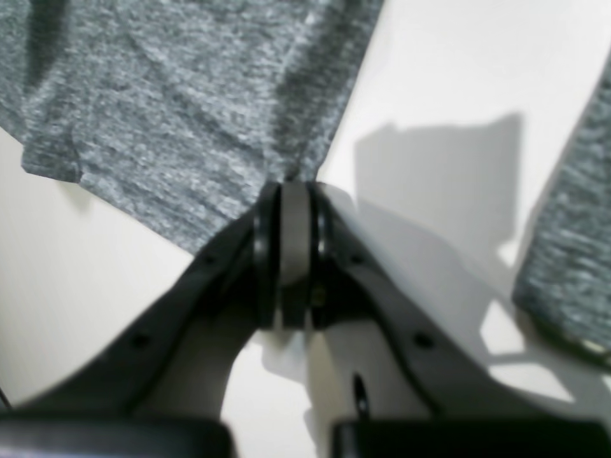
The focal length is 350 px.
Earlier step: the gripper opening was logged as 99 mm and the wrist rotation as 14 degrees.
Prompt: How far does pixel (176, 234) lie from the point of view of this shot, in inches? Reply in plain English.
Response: Roughly 6.4in.

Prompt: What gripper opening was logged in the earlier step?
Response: 99 mm

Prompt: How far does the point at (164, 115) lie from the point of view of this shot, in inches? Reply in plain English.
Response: It's 5.8in away.

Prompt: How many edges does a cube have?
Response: 12 edges

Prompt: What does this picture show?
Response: A dark gripper is at the edge of a piece of heathered grey fabric on a white surface, with more grey fabric at the right.

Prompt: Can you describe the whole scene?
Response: Heathered grey fabric lies on a plain white surface, with one part running from the upper left to the middle and another at the right edge. A black gripper reaches up from the bottom, and its tip meets the edge of the fabric in the middle. Soft shadows fall on the white surface between the two areas of fabric.

